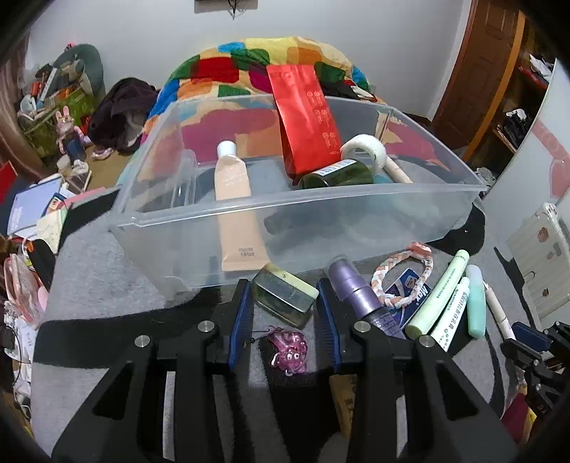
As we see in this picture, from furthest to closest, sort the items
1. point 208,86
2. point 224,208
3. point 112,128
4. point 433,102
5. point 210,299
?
point 433,102, point 112,128, point 208,86, point 210,299, point 224,208

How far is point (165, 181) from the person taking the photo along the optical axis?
0.139 meters

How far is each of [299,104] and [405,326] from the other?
203 millimetres

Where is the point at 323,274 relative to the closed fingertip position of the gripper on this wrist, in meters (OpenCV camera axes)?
(0.026, -0.004, 0.016)

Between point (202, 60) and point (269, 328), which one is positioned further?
point (202, 60)

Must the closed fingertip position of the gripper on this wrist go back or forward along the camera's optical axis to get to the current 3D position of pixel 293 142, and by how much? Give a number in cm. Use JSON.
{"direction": "forward", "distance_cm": 5.0}

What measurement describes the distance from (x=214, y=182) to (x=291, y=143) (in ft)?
0.270

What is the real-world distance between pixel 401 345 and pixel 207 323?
2.92 inches

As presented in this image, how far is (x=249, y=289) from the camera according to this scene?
11.1 cm

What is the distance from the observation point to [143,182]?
0.097m

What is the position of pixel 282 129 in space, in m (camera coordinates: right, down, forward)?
(-0.003, -0.092, 0.186)

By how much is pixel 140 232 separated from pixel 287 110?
6.50 inches

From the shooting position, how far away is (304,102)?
186mm

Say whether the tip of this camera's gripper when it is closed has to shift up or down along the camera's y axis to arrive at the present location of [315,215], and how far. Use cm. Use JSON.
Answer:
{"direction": "up", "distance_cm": 4.1}

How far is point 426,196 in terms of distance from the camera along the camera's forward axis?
10.9 cm

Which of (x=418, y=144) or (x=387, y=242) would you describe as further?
(x=418, y=144)

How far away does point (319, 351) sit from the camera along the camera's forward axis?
4.42 inches

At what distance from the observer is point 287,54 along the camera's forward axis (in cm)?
59.6

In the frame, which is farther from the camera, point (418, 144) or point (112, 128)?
point (112, 128)

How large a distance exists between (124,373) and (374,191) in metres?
0.126

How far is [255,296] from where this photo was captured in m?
0.125

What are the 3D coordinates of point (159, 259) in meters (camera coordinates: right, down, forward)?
(-0.062, 0.015, 0.094)

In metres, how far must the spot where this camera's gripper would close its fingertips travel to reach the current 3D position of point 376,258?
0.076

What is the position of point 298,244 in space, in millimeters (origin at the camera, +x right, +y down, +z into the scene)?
(7, 8, 116)

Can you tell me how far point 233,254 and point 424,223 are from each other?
5.32 inches

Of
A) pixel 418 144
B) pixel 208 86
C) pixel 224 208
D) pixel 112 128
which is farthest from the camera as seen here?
pixel 112 128

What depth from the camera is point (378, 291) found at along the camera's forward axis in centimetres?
13.0
